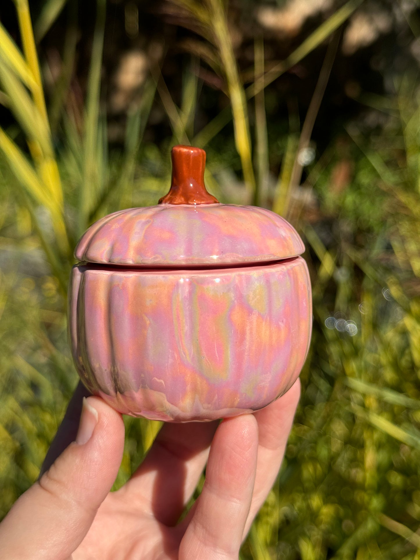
A ruler laid along the orange ceramic stem would read about 0.021 metres.
The estimated width of the ceramic pumpkin jar at (x=190, y=305) is 0.082 metres.
The object referred to as the pumpkin jar lid is roughly 0.067 metres long.
A string stretched from the pumpkin jar lid at (x=189, y=228) to the ceramic pumpkin jar at (x=190, y=305) would measure 0.025 metres.
Relative to the camera, the pumpkin jar lid sits at a depth of 0.211 metres.
